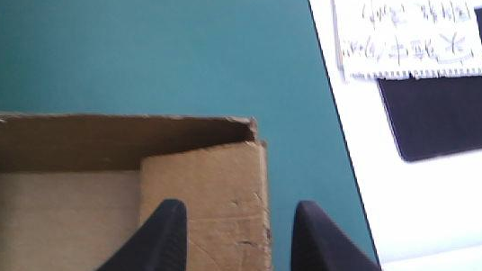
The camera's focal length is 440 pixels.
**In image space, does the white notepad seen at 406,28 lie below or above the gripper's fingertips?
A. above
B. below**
A

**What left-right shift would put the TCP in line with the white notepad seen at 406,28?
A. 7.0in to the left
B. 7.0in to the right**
B

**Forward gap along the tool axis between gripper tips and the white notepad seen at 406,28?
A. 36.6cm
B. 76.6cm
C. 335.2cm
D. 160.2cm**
A

